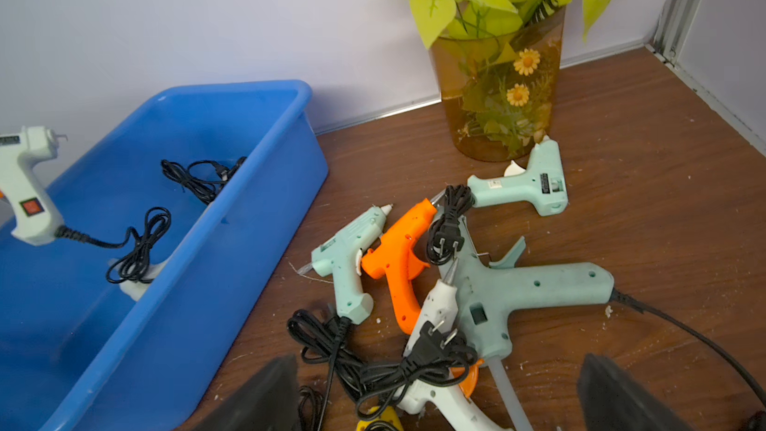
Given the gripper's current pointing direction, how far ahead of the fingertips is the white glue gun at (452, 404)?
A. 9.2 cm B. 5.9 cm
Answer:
A
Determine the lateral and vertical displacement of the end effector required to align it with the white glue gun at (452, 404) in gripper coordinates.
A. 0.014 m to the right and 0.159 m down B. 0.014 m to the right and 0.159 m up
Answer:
A
